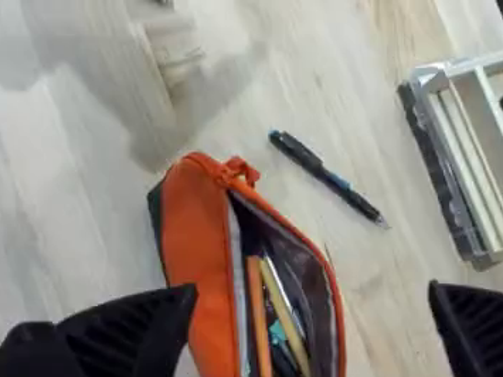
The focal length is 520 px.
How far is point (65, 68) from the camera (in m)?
0.430
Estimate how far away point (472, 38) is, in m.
0.583
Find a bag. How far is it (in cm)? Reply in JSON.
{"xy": [227, 241], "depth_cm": 36.6}
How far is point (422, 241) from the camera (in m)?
0.518
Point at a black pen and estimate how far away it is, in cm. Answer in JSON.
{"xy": [284, 141], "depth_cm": 47.5}
